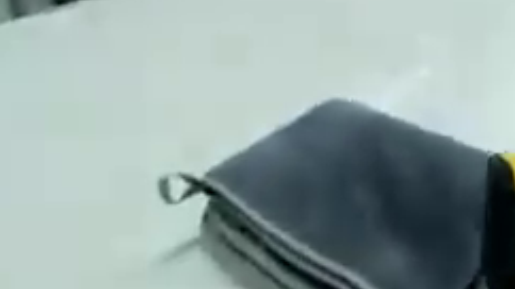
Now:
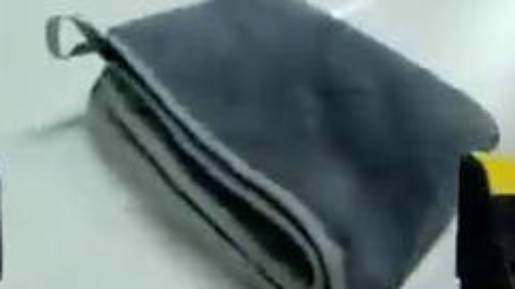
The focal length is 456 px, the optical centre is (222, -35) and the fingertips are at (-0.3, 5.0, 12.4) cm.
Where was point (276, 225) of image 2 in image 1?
out of view
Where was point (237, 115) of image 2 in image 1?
[310, 219]
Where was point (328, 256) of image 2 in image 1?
out of view
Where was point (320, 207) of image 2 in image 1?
[377, 275]
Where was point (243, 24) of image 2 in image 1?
[309, 144]
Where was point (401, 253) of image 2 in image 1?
out of view
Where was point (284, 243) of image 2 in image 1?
out of view
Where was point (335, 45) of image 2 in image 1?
[386, 141]
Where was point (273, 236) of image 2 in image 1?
out of view
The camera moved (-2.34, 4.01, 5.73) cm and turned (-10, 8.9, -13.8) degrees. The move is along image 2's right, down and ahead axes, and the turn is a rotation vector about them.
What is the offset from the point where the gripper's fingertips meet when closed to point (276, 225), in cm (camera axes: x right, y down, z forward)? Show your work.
Same point in image 1: out of view, so can't triangulate
Estimated depth ≈ 15.5 cm
Right of the camera ≈ 2.1 cm
Down from the camera ≈ 10.1 cm
From the fingertips = (right, down, depth) - fingertips = (2.1, 10.1, 15.5) - (-0.3, 5.0, 12.4) = (2.4, 5.1, 3.1) cm
Is that point where the fingertips would close? no
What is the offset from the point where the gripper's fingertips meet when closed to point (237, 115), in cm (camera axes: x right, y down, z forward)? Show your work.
Same point in image 1: (310, 219)
Lens distortion: too large to triangulate
Estimated depth ≈ 19.8 cm
Right of the camera ≈ 0.7 cm
Down from the camera ≈ 6.8 cm
From the fingertips = (right, down, depth) - fingertips = (0.7, 6.8, 19.8) - (-0.3, 5.0, 12.4) = (1.0, 1.8, 7.4) cm
Is that point where the fingertips would close? no
